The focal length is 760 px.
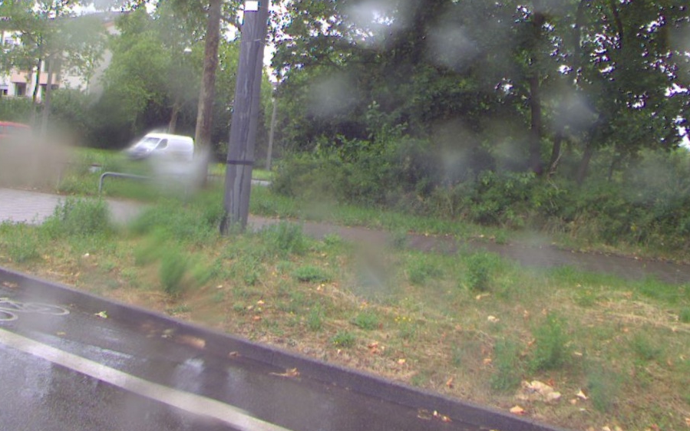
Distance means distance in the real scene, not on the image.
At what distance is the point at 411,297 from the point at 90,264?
3385 millimetres

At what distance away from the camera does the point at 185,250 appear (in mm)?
8951

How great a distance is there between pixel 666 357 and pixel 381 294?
2.54m

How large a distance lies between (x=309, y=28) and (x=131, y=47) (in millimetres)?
38403

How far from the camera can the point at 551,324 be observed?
20.5 ft

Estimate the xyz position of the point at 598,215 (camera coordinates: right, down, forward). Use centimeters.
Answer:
(476, -4, 1498)

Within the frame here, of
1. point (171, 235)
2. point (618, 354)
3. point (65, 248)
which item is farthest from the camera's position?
point (171, 235)

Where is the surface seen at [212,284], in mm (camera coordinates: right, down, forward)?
(-1315, 654, 7425)

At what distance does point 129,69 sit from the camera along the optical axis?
194ft

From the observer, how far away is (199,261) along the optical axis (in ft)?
26.3

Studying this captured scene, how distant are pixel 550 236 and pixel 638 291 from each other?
6.31 m

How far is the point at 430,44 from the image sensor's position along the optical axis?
18.1 m

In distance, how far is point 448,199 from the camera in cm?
1664

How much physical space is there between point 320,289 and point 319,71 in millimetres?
29681

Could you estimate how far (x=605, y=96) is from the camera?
1850cm

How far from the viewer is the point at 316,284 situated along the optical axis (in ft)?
25.7

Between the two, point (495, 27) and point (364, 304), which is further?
point (495, 27)

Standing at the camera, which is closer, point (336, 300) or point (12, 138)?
point (336, 300)

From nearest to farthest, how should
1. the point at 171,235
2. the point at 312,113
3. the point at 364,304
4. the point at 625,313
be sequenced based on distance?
the point at 364,304 → the point at 625,313 → the point at 171,235 → the point at 312,113

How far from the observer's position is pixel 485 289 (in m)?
8.13

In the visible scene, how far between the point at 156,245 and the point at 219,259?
87 centimetres

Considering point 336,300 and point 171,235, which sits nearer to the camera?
point 336,300

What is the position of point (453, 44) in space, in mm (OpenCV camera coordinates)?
(2361, -3668, 16897)
